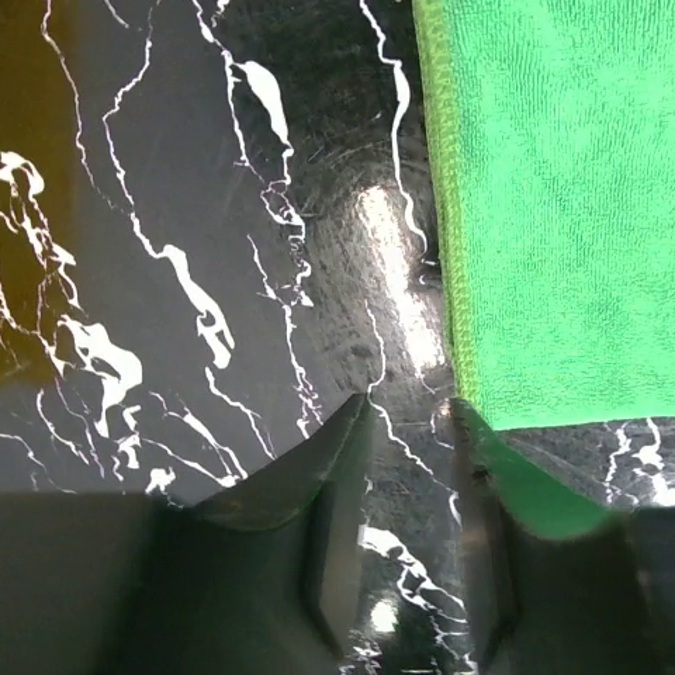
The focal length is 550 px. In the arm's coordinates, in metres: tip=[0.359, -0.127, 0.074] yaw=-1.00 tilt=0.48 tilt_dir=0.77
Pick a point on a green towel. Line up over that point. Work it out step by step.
Green towel: at (647, 162)
Going straight down, the gripper lands at: (428, 330)
Error right in the image ≈ 0.064 m
Error up in the image ≈ 0.064 m
Image right, in the arm's axes = (cos(yaw), sin(yaw)) = (cos(-1.00), sin(-1.00)) = (0.540, -0.841)
Image up, in the arm's axes = (-sin(yaw), cos(yaw)) = (0.841, 0.540)
Move = error right · image right + error up · image up = 0.064 · (0.540, -0.841) + 0.064 · (0.841, 0.540) = (0.088, -0.019) m
Goal = tip + move = (0.359, -0.127) + (0.088, -0.019) = (0.447, -0.146) m
Distance to move = √(0.088² + (-0.019)²) = 0.090 m
Lined up before moving (within 0.02 m)? 0.090 ≥ 0.02, so no
